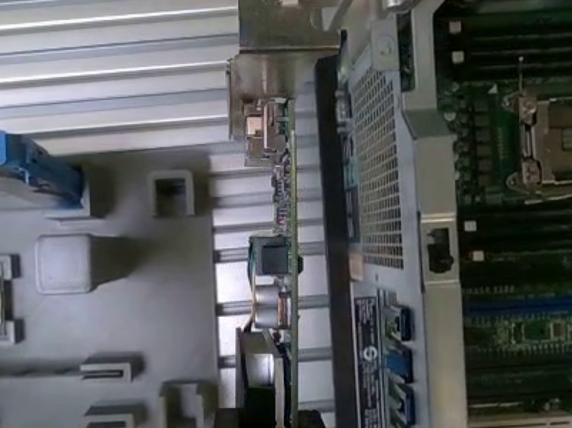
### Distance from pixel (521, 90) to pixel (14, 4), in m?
0.37 m

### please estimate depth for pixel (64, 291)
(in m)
0.26 m

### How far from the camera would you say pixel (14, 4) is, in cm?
41 cm

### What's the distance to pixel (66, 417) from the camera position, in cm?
39 cm

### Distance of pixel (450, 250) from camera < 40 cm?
yes

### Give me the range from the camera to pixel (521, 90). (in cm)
42 cm

